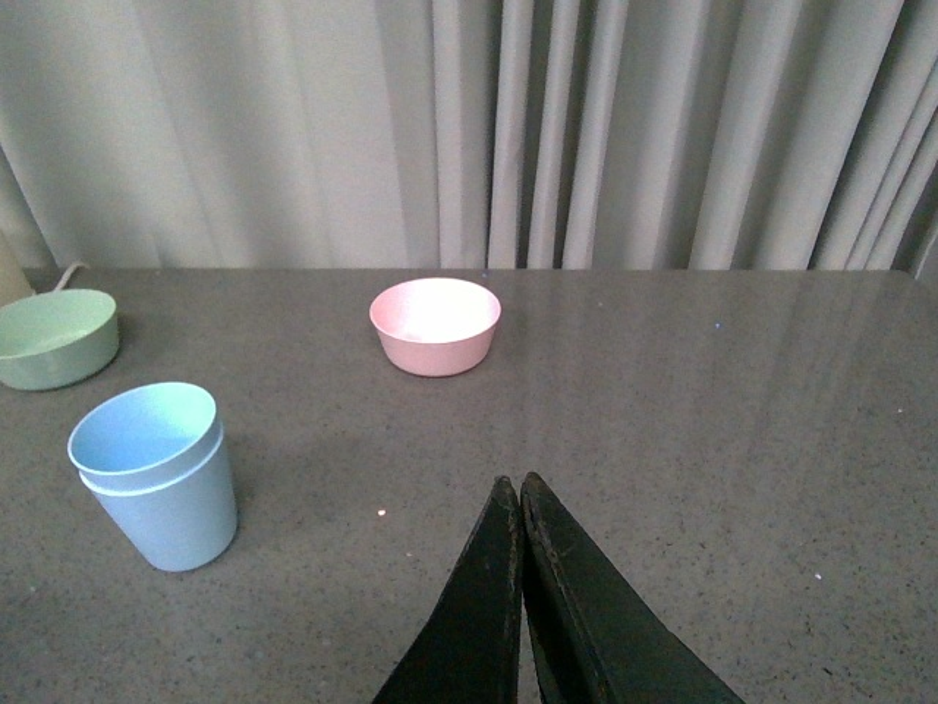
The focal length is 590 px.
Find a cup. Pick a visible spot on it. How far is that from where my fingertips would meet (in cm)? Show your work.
Where the fingertips would meet: pixel (515, 490), depth ~ 10.0 cm
Cup: pixel (173, 475), depth ~ 30.5 cm
Forward = object depth - fingertip depth = 30.5 - 10.0 = 20.5 cm
Right of the fingertips ~ -16.3 cm
Down from the fingertips ~ 3.9 cm
Distance = sqrt(forward**2 + right**2 + down**2) = sqrt(20.5**2 + (-16.3)**2 + 3.9**2) = 26.5 cm
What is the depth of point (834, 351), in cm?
55.6
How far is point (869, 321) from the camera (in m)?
0.604
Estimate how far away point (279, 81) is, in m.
0.592
